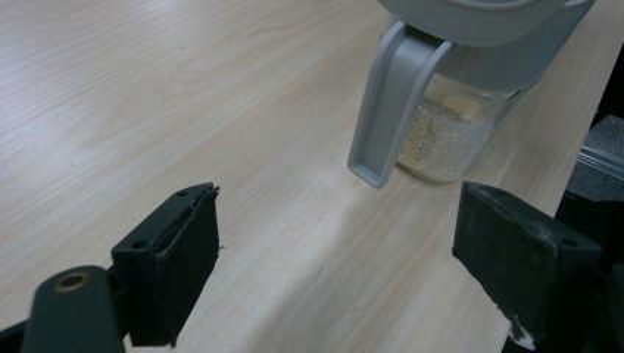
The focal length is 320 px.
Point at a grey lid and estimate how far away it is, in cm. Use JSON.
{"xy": [471, 22], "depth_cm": 10.2}
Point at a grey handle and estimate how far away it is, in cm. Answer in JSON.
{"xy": [412, 52], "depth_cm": 11.7}
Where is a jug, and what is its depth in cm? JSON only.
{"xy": [480, 78], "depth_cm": 13.0}
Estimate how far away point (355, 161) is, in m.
0.156
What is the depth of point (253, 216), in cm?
17.2
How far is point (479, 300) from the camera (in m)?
0.148
